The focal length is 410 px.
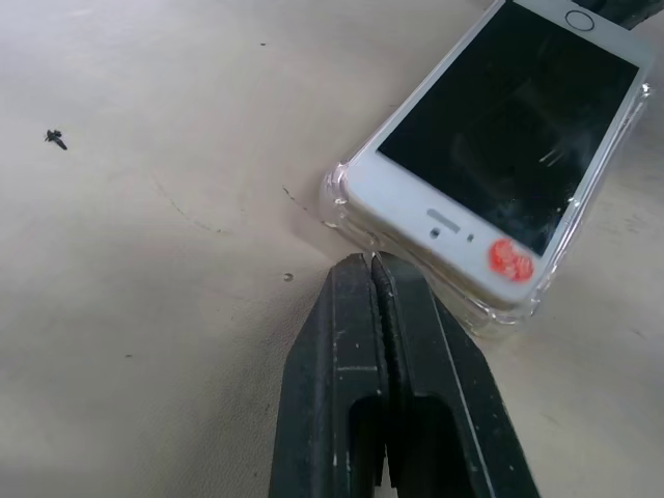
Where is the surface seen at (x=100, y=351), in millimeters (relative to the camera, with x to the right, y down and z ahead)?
(-49, 21, 86)

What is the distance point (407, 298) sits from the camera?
0.073 meters

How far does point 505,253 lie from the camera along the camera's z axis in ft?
0.333

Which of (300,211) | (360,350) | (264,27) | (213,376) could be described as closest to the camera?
(360,350)

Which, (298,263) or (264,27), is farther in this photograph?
(264,27)

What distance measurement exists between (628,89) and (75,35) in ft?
0.581

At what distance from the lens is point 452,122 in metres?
0.119

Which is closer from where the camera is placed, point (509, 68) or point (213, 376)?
point (213, 376)

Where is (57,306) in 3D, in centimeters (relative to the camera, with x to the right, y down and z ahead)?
(-6.1, 1.3, 8.9)

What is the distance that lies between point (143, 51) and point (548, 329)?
0.143 m

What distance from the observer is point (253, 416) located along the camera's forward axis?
0.082 m

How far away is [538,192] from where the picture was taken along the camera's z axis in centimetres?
10.9

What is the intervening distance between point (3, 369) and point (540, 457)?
114 millimetres

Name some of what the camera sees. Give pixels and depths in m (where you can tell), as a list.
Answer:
- tiny dark screw [55,136]: 0.108 m
- clear plastic phone case [339,195]

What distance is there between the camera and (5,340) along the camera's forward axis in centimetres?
8.4

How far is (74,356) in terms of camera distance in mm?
84

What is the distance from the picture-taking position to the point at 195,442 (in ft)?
0.261
